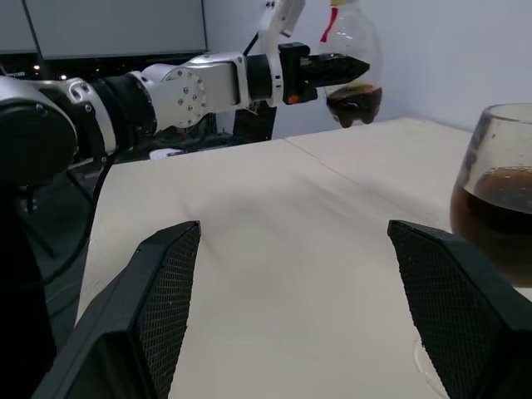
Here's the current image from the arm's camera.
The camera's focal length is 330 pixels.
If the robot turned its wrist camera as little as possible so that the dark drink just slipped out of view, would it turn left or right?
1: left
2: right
1
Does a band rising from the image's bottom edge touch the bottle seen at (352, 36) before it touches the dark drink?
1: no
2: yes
1
